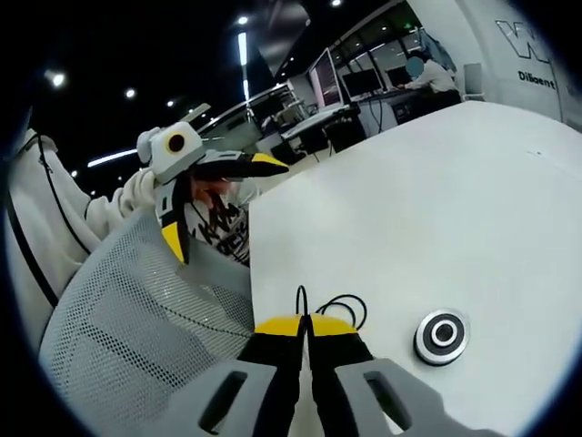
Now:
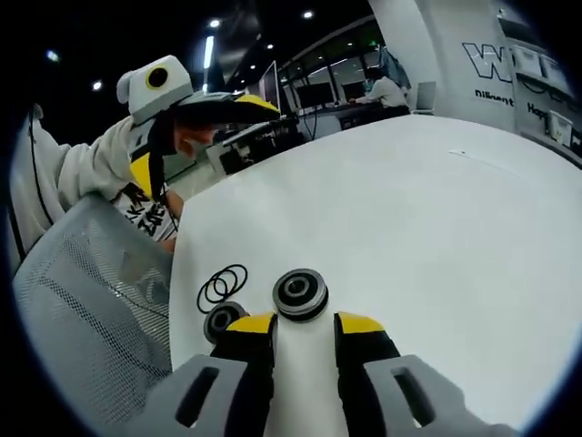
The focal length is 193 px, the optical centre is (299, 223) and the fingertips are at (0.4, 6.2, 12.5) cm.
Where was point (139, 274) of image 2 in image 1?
[207, 292]
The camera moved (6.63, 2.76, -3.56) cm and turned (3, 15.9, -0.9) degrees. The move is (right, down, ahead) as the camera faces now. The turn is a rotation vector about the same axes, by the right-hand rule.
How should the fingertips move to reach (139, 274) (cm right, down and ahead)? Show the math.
Same point in image 1: (207, 292)
Lens distortion: too large to triangulate
Estimated depth ≈ 20.1 cm
Right of the camera ≈ -23.2 cm
Down from the camera ≈ 7.4 cm
Offset = (right, down, depth) − fingertips = (-23.2, 7.4, 20.1) − (0.4, 6.2, 12.5) = (-23.6, 1.2, 7.6) cm
Between the fingers? no
